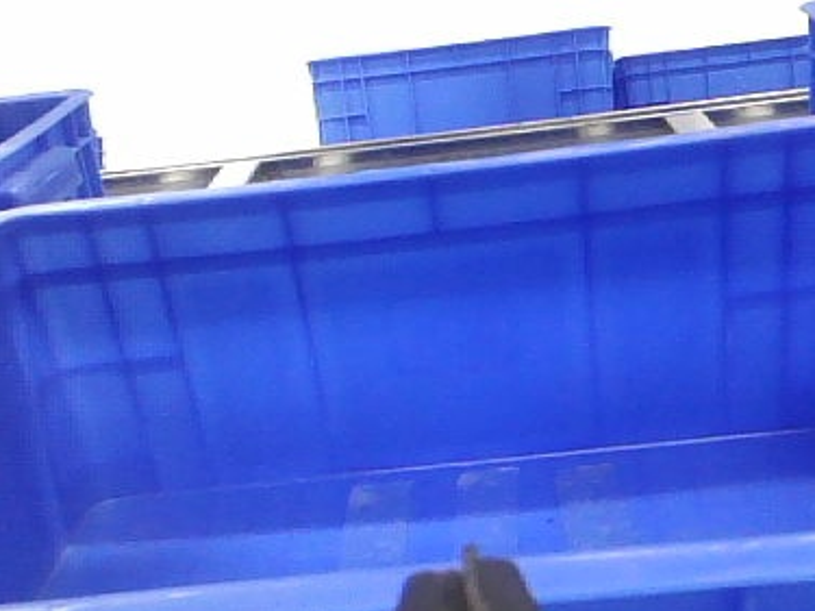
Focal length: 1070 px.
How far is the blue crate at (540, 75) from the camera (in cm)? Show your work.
Real size ≈ 42.9 cm
Opposite edges: (316, 103), (609, 68)
Size in the image = √((609 − 316)² + (103 − 68)²) = 295 px
Depth = focal length × real size / size in the image = 1070 × 42.9 / 295 = 155.6 cm
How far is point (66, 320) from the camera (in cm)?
52.4
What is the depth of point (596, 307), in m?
0.517
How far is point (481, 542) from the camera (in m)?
0.495
